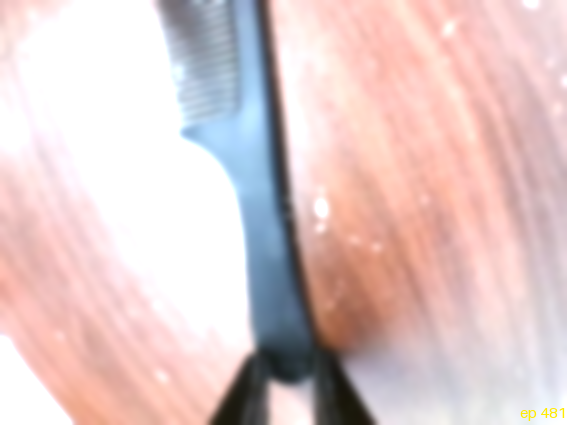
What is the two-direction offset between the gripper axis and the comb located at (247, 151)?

Left: 1.1 centimeters / up: 6.4 centimeters.

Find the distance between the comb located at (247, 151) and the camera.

7.8 centimeters.

